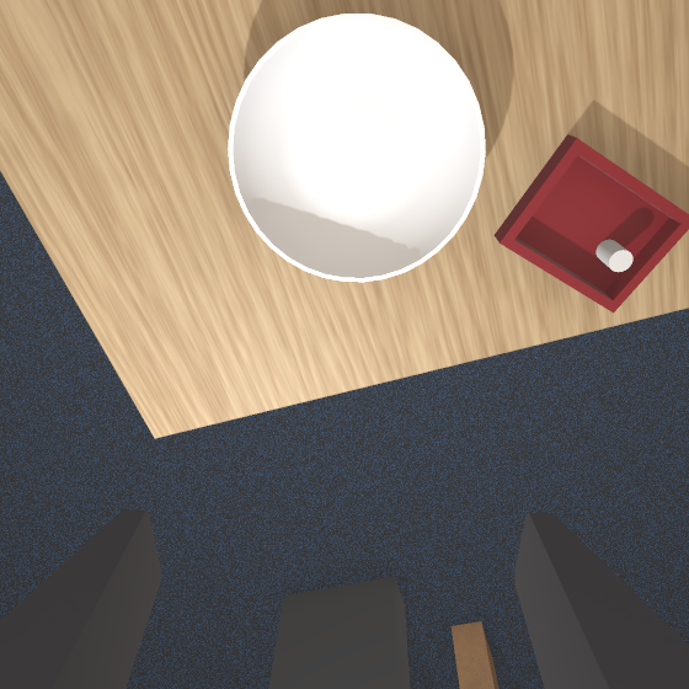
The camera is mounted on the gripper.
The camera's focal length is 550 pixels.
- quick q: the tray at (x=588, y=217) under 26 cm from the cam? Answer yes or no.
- No
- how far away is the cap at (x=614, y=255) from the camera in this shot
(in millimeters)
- Approx. 359 mm
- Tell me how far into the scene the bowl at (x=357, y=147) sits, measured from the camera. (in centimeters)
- Approx. 35.6 cm
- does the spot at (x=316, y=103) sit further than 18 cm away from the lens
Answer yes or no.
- Yes
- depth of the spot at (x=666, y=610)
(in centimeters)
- Approx. 156.7 cm
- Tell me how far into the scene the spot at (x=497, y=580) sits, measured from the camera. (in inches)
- Approx. 60.5 in
